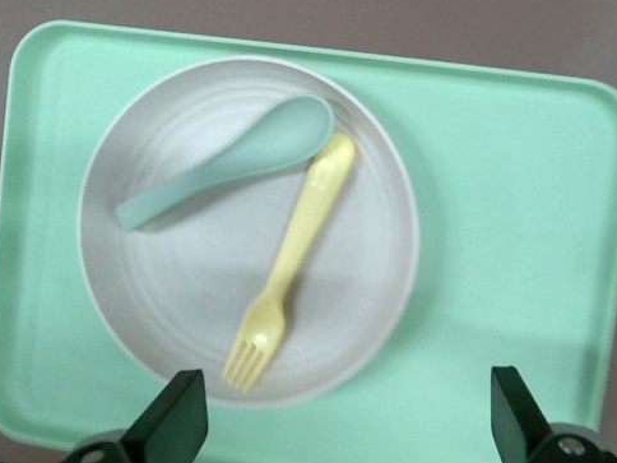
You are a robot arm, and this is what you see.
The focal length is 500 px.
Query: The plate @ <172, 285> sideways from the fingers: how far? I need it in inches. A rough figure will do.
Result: 5 left
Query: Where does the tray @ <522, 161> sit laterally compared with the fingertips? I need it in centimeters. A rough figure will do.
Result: 9 right
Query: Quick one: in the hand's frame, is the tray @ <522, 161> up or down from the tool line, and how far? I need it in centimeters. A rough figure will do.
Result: 7 up
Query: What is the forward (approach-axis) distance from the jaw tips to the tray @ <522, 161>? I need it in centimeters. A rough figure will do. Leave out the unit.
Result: 13
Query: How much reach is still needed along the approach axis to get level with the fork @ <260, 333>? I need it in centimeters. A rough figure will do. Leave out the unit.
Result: 13
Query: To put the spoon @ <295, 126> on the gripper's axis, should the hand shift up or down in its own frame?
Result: up
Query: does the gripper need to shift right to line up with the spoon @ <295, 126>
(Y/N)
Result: N
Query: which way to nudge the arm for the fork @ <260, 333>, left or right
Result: left
